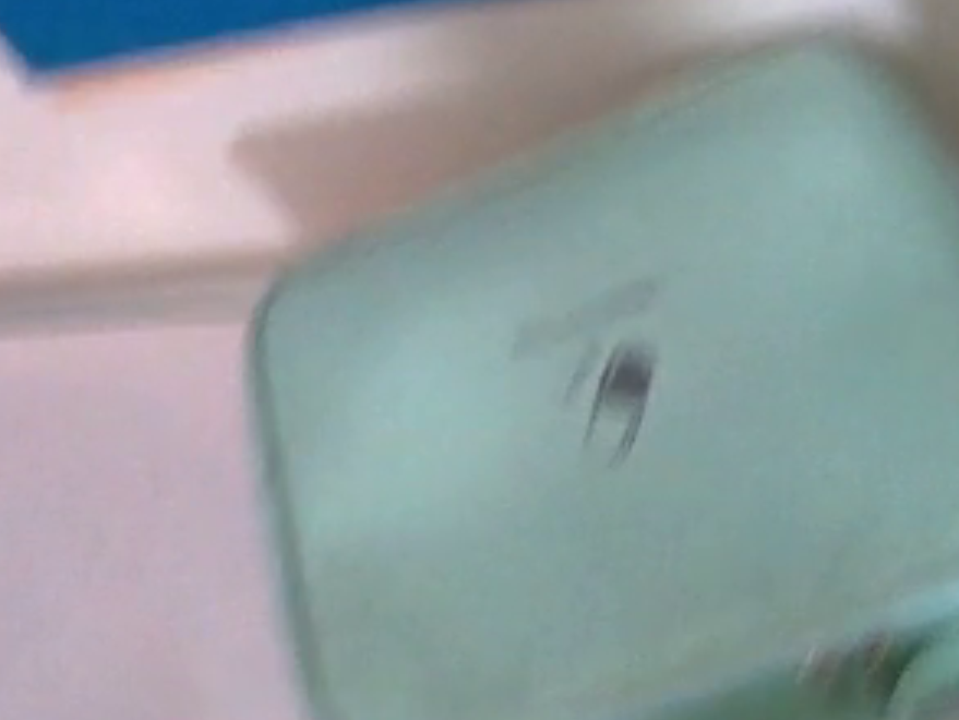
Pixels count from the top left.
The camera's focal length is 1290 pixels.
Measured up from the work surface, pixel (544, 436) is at 84 mm.
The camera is 436 mm above the work surface.
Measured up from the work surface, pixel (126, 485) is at 0 mm.
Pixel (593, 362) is 85 mm above the work surface.
